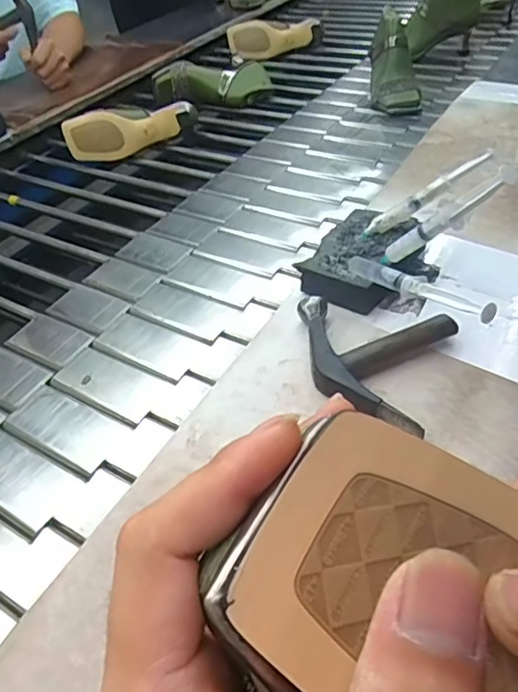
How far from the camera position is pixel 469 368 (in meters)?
0.468

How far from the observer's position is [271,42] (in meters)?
1.299

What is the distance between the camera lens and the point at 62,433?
0.525 metres

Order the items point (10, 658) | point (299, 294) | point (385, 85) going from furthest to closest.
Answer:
point (385, 85), point (299, 294), point (10, 658)

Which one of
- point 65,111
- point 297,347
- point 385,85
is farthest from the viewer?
point 65,111

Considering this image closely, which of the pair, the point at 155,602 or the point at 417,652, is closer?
the point at 417,652

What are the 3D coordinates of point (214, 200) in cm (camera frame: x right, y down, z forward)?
(-6.7, -21.8, 82.9)

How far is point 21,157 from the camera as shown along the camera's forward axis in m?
1.022

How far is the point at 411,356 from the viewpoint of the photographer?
482mm

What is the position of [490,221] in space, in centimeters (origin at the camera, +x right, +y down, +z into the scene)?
(25.9, -14.0, 61.6)

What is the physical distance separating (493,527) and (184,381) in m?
0.430

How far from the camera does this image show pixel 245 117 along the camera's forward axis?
3.527ft

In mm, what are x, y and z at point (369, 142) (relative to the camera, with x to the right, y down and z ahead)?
(190, -351, 948)

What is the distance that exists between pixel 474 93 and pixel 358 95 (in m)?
0.265

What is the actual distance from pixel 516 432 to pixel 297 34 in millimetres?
1171

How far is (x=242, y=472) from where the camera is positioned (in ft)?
0.436

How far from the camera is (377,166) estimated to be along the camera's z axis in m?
0.878

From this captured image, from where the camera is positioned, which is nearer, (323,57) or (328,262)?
(328,262)

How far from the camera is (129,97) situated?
1.233 m

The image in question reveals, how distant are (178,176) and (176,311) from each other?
1.172 feet

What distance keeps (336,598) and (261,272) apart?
22.82 inches

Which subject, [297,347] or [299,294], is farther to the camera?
[299,294]
